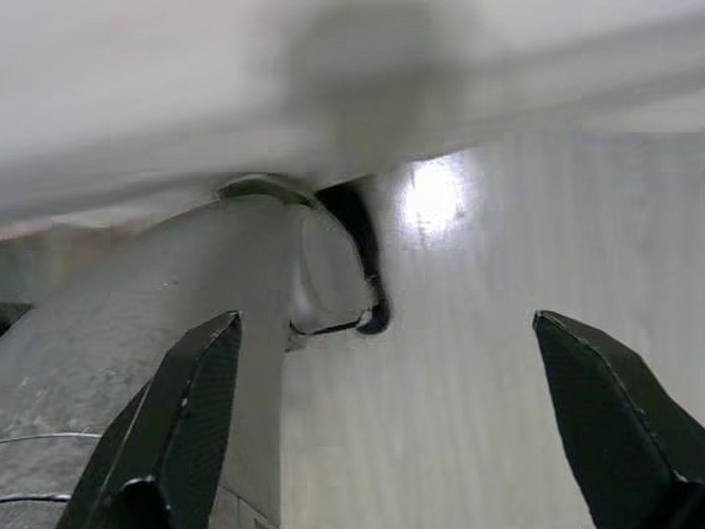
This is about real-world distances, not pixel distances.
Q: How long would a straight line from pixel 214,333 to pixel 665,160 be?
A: roughly 620 mm
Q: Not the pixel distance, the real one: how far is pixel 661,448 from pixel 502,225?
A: roughly 533 mm
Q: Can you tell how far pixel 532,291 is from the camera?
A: roughly 595 mm
